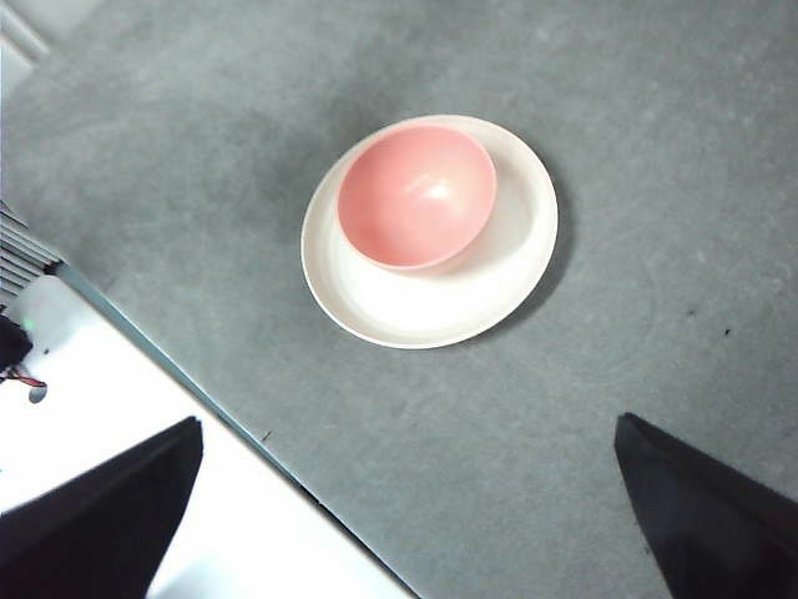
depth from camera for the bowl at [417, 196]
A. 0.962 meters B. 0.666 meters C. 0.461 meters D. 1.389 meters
C.
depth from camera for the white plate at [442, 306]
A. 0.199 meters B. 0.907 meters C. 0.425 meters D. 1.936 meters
C.
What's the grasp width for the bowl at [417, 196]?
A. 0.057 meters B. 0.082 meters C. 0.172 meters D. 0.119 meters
D.
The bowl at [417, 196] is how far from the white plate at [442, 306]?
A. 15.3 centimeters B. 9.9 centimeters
B.
